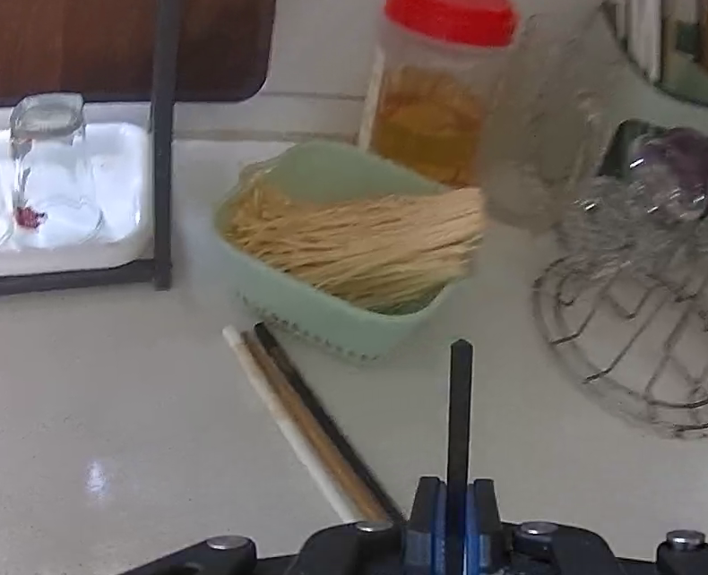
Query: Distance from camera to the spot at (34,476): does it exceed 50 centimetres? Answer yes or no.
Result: No
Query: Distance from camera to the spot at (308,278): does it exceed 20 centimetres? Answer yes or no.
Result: Yes
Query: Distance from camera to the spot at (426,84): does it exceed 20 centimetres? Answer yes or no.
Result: Yes
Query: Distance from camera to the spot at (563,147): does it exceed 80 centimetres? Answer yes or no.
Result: No
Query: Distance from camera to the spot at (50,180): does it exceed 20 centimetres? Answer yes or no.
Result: Yes
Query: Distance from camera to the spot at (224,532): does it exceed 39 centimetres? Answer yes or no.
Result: No
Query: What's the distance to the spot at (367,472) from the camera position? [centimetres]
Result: 33.0 centimetres
